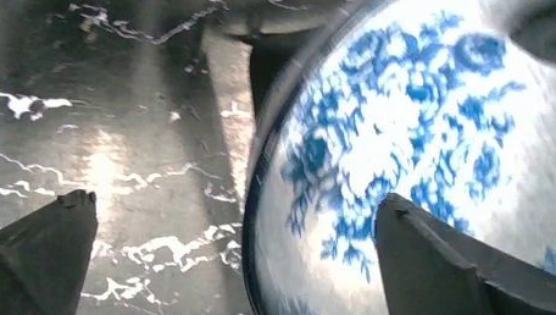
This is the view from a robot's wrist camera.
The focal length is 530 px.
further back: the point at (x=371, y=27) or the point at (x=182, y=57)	The point at (x=182, y=57)
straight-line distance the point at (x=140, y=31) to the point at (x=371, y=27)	6 in
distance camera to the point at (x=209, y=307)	12 in
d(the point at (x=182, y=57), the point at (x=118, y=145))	2 in
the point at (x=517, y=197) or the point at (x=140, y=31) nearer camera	The point at (x=517, y=197)
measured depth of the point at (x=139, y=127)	10 in
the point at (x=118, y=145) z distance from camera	10 in
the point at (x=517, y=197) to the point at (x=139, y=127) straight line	7 in
